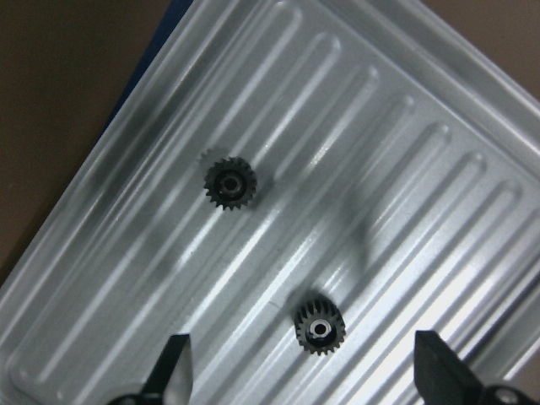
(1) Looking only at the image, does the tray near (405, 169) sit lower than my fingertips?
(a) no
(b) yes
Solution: a
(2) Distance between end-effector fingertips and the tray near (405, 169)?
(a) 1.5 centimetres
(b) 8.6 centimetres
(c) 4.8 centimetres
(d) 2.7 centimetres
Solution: b
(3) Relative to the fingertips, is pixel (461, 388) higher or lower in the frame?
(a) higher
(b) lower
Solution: b
